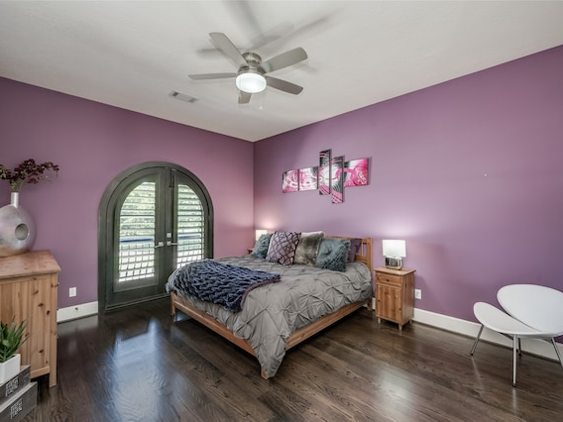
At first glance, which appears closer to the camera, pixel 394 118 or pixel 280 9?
pixel 280 9

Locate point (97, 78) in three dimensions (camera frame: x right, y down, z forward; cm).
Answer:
(-217, -156, 308)

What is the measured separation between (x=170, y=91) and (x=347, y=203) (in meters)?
2.98

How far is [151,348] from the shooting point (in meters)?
2.73

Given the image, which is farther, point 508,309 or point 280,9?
point 508,309

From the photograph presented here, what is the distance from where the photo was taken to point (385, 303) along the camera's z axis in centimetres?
322

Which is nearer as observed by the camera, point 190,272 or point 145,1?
point 145,1

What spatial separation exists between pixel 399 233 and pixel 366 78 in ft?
6.66

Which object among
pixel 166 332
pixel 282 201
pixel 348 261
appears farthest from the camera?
pixel 282 201

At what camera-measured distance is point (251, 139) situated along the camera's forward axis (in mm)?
5572

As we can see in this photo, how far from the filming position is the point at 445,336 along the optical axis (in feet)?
9.64

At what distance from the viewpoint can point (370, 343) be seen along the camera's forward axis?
2818 millimetres

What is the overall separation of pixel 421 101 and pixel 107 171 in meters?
4.47

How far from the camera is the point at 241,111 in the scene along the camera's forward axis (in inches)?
160

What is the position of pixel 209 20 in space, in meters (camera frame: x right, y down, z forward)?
(-0.59, -1.57, 2.14)

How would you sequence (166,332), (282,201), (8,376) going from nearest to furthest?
(8,376) → (166,332) → (282,201)

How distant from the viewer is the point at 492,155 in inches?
111

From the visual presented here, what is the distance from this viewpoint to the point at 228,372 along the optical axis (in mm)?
2305

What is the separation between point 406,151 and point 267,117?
2222mm

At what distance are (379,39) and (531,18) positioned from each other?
3.89 feet

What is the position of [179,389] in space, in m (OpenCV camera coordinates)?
(-0.82, 1.44, 2.09)

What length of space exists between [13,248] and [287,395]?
10.4 ft

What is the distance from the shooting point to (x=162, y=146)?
435 centimetres
